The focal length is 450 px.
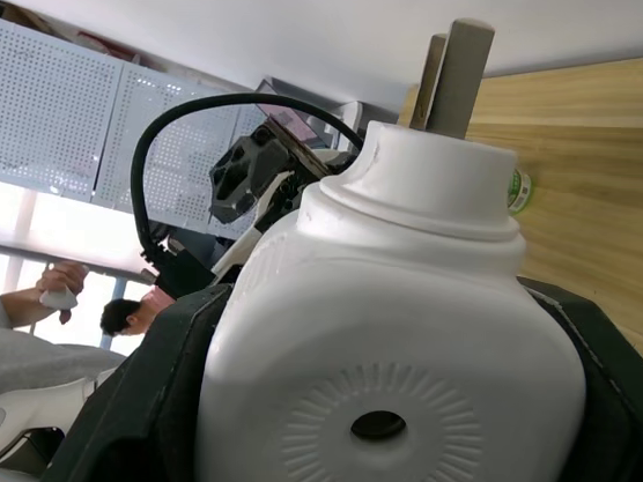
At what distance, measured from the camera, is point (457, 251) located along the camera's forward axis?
64 millimetres

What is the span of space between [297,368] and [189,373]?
0.058 feet

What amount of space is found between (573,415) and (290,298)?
4.4cm

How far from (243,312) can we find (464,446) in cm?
3.9

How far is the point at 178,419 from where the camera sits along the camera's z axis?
0.062 m

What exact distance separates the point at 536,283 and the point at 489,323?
0.099 ft

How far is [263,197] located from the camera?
0.721ft

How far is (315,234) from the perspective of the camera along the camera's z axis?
71 millimetres

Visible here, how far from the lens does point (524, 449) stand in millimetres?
66

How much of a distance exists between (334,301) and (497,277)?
26 millimetres

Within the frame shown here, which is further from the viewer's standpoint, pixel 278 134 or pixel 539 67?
pixel 539 67

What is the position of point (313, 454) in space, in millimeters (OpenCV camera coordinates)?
(-1, 32, 67)

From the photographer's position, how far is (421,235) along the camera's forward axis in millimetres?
63

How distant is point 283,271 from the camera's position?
0.066m

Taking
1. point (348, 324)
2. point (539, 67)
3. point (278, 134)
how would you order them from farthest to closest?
1. point (539, 67)
2. point (278, 134)
3. point (348, 324)

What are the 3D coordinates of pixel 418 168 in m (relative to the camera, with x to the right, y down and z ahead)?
(0.014, -0.010, 0.064)

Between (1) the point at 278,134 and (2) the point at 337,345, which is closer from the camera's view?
(2) the point at 337,345

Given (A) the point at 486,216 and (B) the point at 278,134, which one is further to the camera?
(B) the point at 278,134

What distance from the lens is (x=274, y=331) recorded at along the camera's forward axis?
61 millimetres

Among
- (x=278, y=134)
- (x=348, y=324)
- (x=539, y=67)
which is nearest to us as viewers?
(x=348, y=324)

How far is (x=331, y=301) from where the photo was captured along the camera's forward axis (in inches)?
2.37

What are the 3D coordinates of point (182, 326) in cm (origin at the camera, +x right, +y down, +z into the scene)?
(-2.3, 1.4, 7.4)
